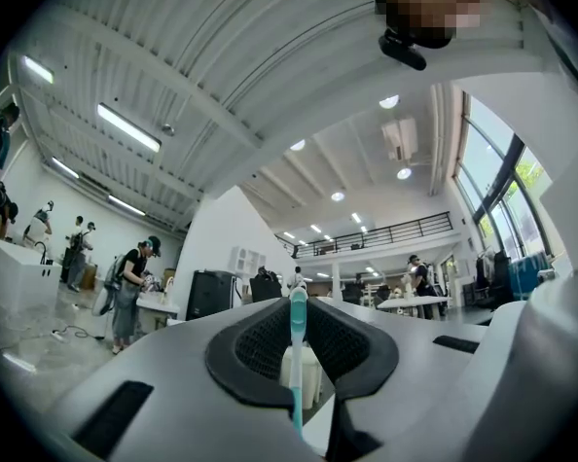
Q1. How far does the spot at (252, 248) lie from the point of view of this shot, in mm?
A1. approximately 3886 mm

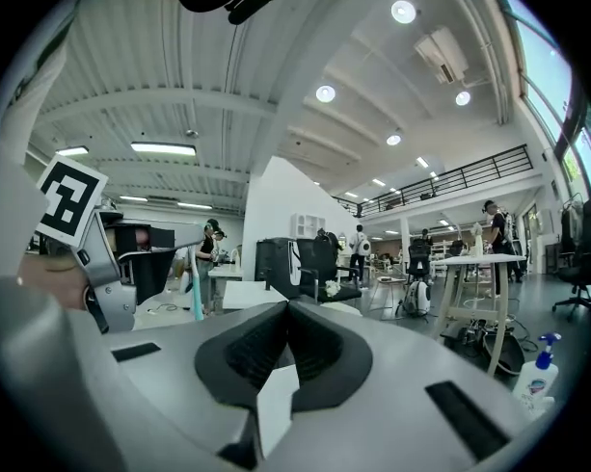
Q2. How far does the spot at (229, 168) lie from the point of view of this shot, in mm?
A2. approximately 2792 mm

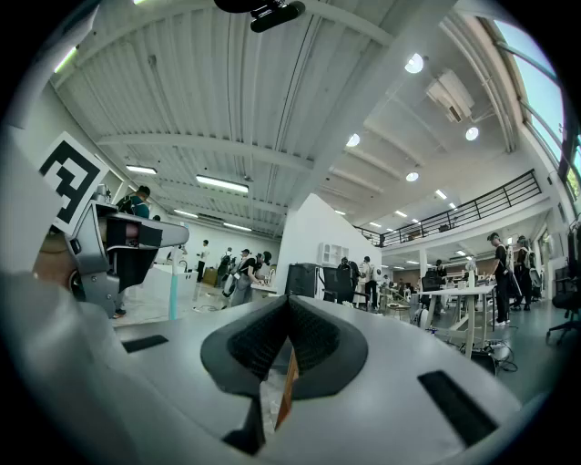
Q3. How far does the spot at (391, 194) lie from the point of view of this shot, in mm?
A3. approximately 5831 mm

